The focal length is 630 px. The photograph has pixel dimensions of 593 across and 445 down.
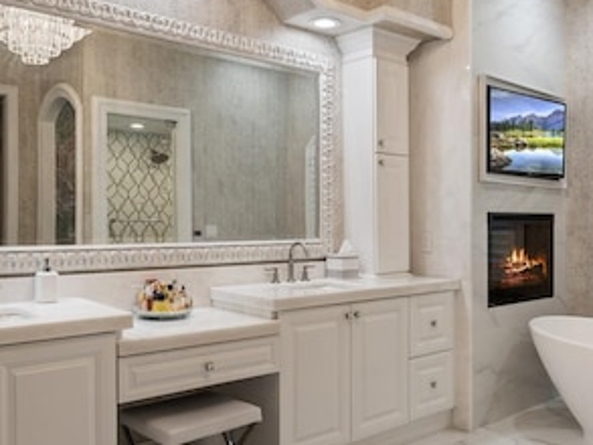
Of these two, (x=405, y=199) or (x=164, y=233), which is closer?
(x=164, y=233)

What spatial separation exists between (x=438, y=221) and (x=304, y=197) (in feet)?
2.89

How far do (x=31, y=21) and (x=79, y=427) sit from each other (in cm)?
167

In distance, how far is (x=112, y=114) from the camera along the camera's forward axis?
2.88 metres

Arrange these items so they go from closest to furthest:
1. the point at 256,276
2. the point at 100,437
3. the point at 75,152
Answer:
the point at 100,437, the point at 75,152, the point at 256,276

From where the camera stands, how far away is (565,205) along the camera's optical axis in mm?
4633

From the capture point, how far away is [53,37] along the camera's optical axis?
2679 millimetres

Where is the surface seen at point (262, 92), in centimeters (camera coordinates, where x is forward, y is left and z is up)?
(346, 19, 74)

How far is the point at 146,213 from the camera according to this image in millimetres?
3022

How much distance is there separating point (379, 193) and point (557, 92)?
1809mm

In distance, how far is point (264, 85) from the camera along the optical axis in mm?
3475

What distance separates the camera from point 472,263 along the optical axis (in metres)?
3.83

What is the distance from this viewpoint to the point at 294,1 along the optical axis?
3339 mm

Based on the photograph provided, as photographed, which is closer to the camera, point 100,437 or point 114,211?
point 100,437

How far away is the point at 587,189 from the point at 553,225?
372 mm

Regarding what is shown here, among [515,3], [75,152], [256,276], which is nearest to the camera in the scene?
[75,152]

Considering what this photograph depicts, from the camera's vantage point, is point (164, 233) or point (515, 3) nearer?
point (164, 233)

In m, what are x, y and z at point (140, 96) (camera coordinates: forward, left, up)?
(2.99, 0.76, 0.62)

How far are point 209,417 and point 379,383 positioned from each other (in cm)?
109

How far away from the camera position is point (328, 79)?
3.78 meters

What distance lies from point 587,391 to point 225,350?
6.65 ft

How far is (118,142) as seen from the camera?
114 inches

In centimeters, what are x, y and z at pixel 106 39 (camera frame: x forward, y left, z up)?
(284, 89, 86)
